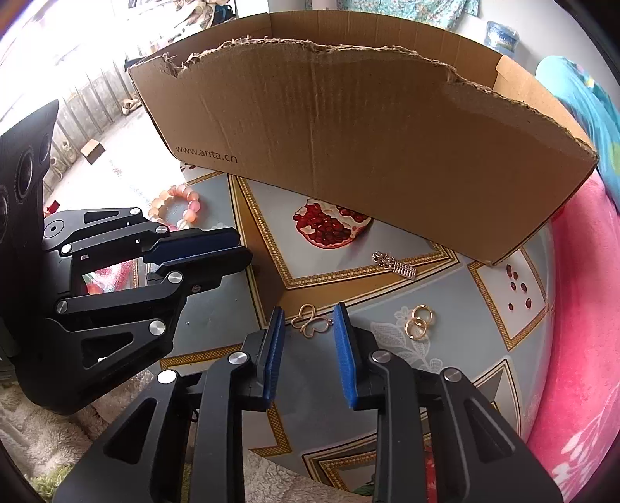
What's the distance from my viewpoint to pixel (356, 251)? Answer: 5.8 inches
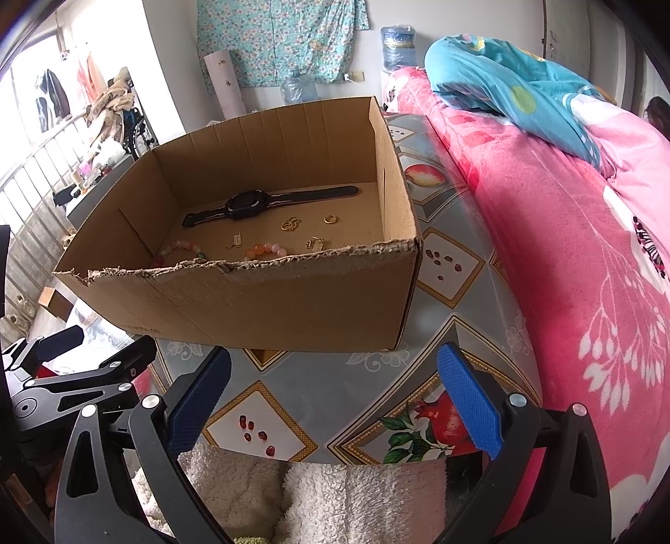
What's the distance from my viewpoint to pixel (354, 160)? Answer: 11.2 inches
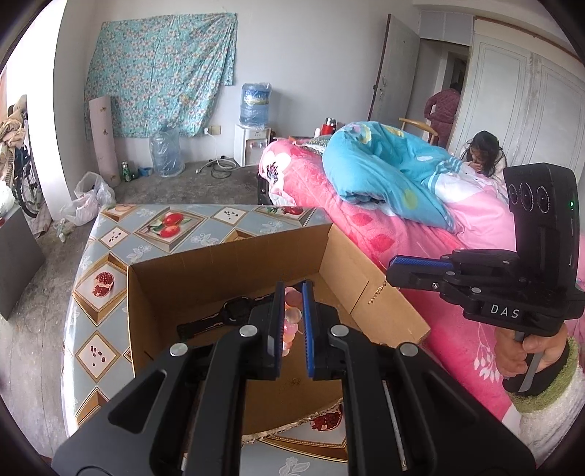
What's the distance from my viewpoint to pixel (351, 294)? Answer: 13.2 inches
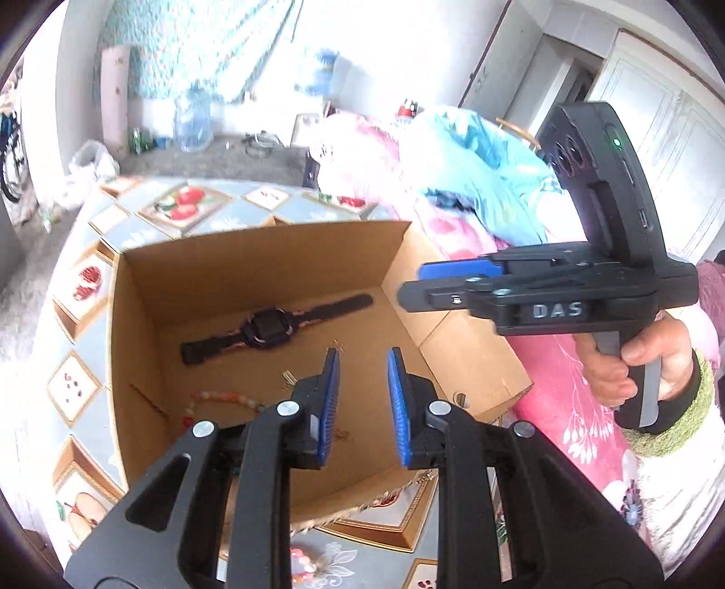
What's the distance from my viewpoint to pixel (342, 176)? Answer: 26.6 inches
